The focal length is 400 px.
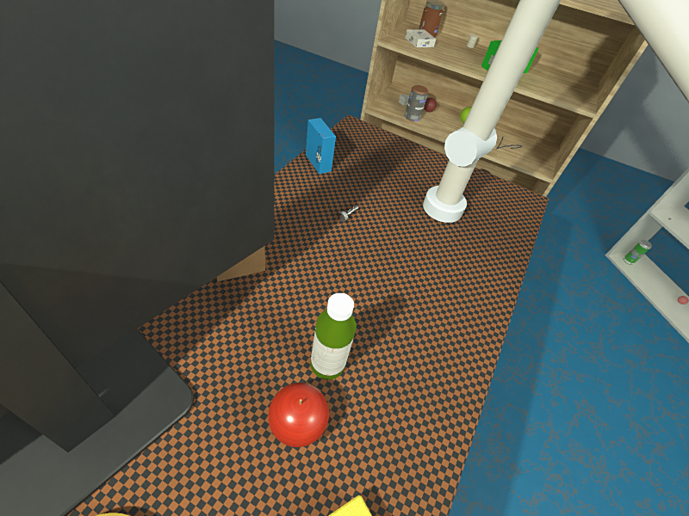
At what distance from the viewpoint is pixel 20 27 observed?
229 mm

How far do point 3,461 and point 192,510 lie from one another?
21.4 centimetres

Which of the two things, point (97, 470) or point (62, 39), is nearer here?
point (62, 39)

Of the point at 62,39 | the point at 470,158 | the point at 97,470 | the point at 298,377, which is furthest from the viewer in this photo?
the point at 470,158

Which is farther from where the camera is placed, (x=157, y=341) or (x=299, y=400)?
(x=157, y=341)

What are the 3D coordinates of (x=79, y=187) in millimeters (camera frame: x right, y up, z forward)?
(-207, 56, 310)

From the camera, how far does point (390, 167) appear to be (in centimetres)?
91.0

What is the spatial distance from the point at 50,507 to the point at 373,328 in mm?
436

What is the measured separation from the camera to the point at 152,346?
546mm

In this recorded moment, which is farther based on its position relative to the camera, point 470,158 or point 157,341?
point 470,158

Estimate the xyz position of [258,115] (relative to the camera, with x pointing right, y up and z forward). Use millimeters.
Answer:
(-89, 149, 413)

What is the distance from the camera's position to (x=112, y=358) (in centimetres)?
52.6

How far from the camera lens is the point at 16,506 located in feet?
1.350

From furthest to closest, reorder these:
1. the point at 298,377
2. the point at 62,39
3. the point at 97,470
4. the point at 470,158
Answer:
1. the point at 470,158
2. the point at 298,377
3. the point at 97,470
4. the point at 62,39

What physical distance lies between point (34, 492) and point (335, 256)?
49.5 cm

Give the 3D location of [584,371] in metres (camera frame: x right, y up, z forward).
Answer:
(0.940, -0.444, 1.553)

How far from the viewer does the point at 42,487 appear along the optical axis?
16.72 inches

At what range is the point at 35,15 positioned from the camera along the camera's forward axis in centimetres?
23.1

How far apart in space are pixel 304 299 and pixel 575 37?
4.617 ft

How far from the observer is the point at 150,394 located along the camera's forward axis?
0.502m

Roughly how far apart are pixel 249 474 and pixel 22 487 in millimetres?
235

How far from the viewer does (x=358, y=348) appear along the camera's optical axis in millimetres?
595

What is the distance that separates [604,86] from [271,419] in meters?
1.483
